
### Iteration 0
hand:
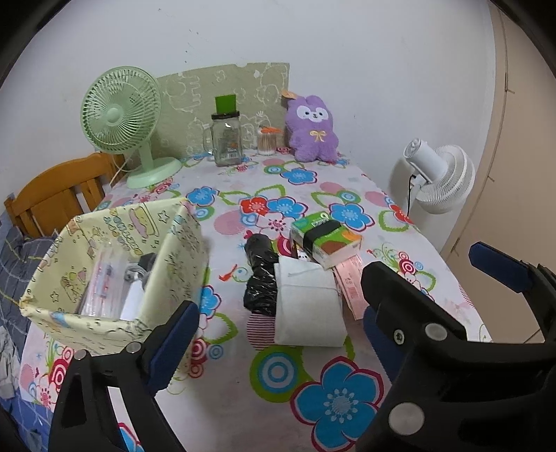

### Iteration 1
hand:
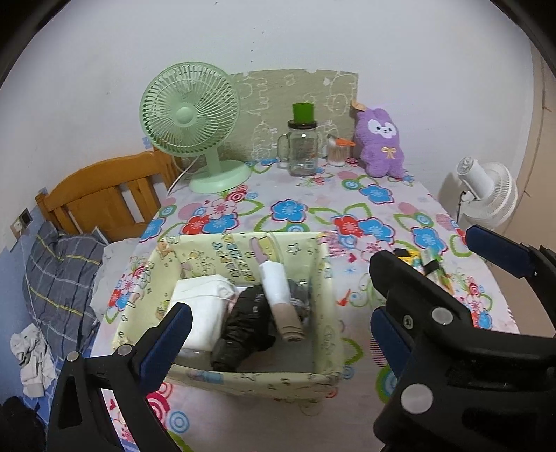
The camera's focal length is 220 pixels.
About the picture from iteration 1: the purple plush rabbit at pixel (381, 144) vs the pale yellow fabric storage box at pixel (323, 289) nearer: The pale yellow fabric storage box.
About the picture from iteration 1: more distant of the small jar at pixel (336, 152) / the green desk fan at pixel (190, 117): The small jar.
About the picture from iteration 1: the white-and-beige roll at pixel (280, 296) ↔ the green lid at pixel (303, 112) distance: 42.9 cm.
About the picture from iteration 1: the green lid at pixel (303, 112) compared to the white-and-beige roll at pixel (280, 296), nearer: The white-and-beige roll.
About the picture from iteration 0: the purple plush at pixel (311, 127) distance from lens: 52.6 cm.
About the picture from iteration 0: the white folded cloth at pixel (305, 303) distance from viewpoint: 18.3 cm.
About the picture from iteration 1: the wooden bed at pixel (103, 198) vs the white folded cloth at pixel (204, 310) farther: The wooden bed.
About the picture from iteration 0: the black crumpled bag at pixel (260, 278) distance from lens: 21.7 cm.
